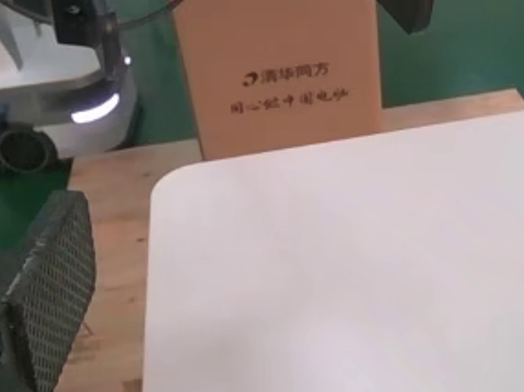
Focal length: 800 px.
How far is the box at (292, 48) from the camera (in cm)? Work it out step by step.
True size ≈ 39.7 cm
Opposite edges: (184, 66), (376, 35)
Apparent size = √((376 - 184)² + (66 - 35)²) = 194 px
Distance from the camera = focal length × true size / apparent size = 800 × 39.7 / 194 = 163.7 cm
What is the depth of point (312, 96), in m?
1.708
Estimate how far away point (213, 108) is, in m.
1.701
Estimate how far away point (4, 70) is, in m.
2.263
